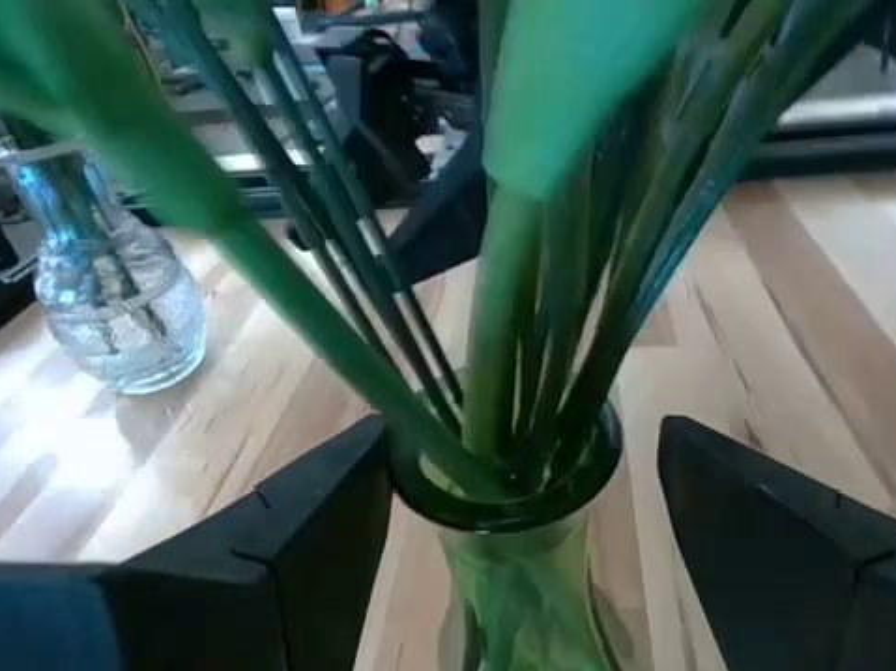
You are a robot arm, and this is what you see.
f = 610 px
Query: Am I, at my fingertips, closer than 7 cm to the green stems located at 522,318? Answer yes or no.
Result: yes
